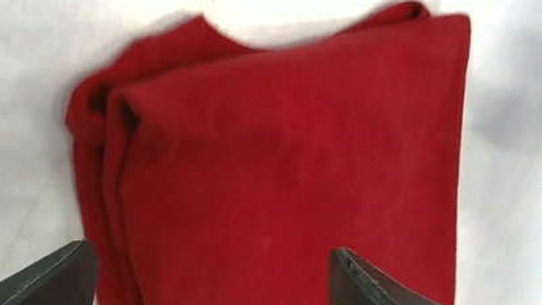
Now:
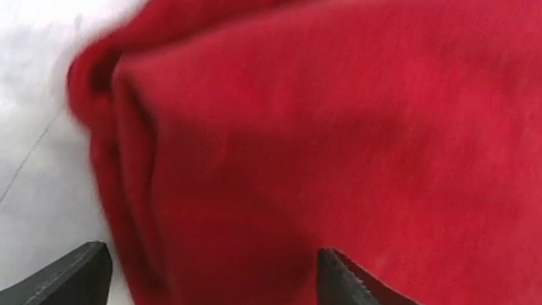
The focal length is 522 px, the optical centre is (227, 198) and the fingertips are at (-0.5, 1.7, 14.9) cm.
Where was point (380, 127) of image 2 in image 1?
[267, 143]
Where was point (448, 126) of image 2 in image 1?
[308, 144]
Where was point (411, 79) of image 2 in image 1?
[286, 112]
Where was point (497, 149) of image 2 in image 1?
[338, 162]
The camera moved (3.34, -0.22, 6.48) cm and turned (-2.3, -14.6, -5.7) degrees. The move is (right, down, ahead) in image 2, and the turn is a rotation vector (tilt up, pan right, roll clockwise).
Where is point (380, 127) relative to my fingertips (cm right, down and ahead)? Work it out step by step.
In image 1: (267, 143)
Lens distortion: small
With the camera's turn undone = (267, 143) rotated by (2.3, 14.6, 5.7) degrees = (414, 129)
Shift in x = 414 - 380 = 34 px
Pixels from centre = 414 - 227 = 187 px
Depth = (focal length * move right - pixels from centre * move ahead) / shift = (522 * 3.34 - 187 * 6.48) / 34 = (1743.48 - 1211.76) / 34 = 531.72 / 34 = 15.6 cm
Right of the camera = (x - centre x) * depth / focal length = (380 - 227) * 15.6 / 522 = 4.6 cm
Down from the camera = (y - centre y) * depth / focal length = (127 - 198) * 15.6 / 522 = -2.1 cm
From the fingertips = (right, down, depth) - fingertips = (4.6, -2.1, 15.6) - (-0.5, 1.7, 14.9) = (5.1, -3.8, 0.7) cm
Between the fingers? no
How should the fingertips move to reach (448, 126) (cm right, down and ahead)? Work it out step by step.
In image 1: (308, 144)
Lens distortion: too large to triangulate
Depth by eye ~ 16.4 cm
Right of the camera = (x - centre x) * depth / focal length = (448 - 227) * 16.4 / 522 = 6.9 cm
Down from the camera = (y - centre y) * depth / focal length = (126 - 198) * 16.4 / 522 = -2.3 cm
From the fingertips = (right, down, depth) - fingertips = (6.9, -2.3, 16.4) - (-0.5, 1.7, 14.9) = (7.4, -4.0, 1.5) cm
Between the fingers? no
